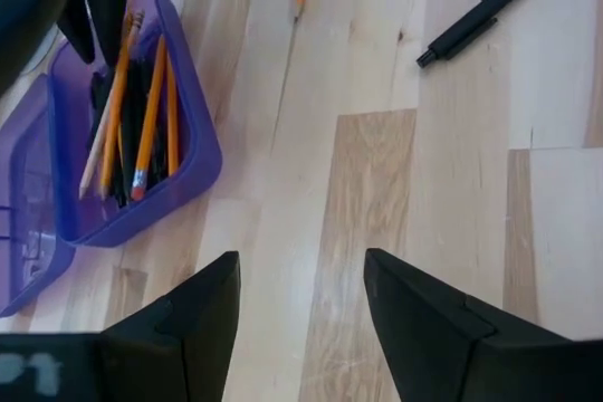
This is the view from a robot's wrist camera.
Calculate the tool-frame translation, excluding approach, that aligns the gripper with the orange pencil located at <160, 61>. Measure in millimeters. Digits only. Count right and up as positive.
(-104, 64)

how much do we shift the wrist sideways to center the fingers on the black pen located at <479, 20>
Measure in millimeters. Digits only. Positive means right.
100

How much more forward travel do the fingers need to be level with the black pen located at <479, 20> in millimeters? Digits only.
117

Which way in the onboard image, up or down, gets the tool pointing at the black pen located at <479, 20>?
up

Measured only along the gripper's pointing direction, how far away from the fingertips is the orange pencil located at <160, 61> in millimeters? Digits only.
224

